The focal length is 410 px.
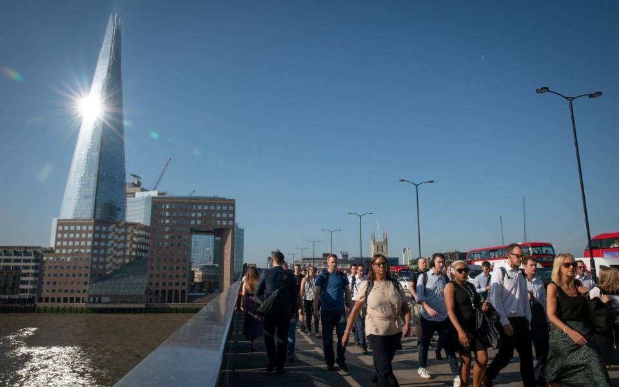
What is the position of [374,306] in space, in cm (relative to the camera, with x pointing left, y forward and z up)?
(-75, 479, -130)

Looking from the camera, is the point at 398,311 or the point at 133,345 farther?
the point at 133,345

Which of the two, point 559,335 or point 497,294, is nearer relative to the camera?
point 559,335

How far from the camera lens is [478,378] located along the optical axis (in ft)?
16.3

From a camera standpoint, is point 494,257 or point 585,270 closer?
point 585,270

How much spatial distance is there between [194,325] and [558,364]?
3811 millimetres

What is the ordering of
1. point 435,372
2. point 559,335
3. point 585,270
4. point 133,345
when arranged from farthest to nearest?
point 133,345, point 585,270, point 435,372, point 559,335

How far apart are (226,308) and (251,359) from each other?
72.8 inches

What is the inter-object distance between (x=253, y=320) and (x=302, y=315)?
15.3 feet

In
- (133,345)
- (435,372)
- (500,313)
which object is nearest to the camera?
(500,313)

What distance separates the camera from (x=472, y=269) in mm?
31391

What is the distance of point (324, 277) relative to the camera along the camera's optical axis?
7258 millimetres

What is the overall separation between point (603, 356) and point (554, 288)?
1.02 metres

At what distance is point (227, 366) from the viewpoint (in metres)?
3.89

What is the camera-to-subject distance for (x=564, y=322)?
4406mm

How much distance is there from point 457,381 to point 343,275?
249 centimetres

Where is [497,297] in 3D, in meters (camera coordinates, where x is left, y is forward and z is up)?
(-2.46, 5.42, -1.35)

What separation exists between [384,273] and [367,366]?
114 inches

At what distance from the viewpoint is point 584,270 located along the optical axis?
8414 mm

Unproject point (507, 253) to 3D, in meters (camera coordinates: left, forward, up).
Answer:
(-2.88, 6.04, -0.88)

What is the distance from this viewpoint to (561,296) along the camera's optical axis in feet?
14.7

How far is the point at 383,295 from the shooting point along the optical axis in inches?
190

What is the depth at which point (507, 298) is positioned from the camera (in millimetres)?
5410
